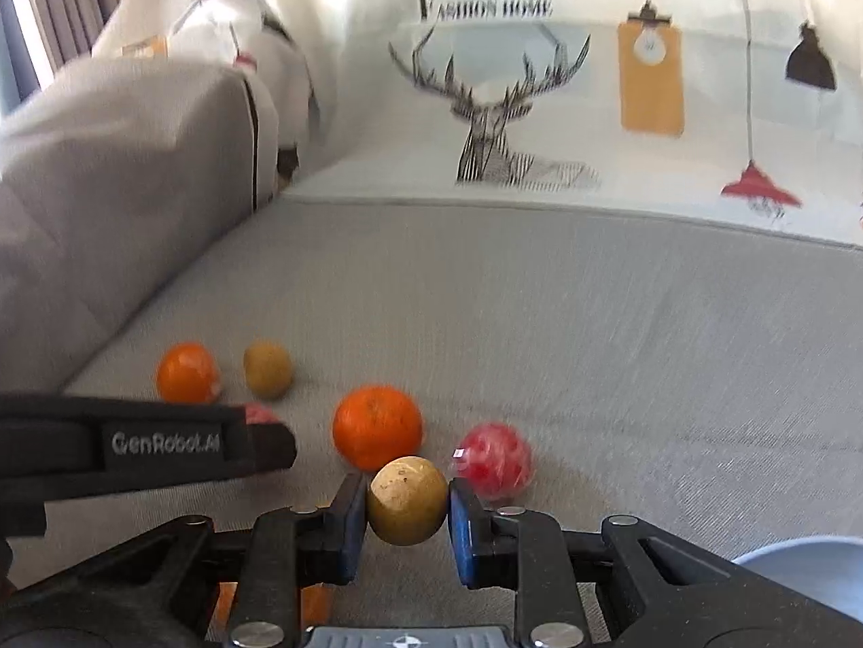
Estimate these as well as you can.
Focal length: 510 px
The small brown fruit at (268,364) measures 26 millimeters across.
Depth-wise, of the small brown fruit at (268,364) and the orange fruit at (377,429), the nearer is the orange fruit.
From the small brown fruit at (268,364) to the orange fruit at (377,429) it is 77 millimeters.
